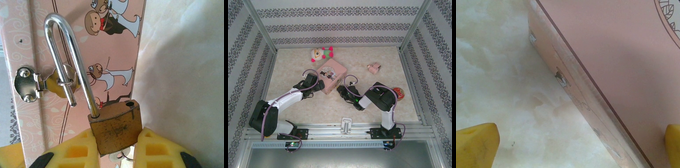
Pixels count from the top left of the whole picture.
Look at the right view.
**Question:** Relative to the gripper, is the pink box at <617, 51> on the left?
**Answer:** No

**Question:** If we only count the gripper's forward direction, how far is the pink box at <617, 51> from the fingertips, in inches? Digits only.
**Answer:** 0.8

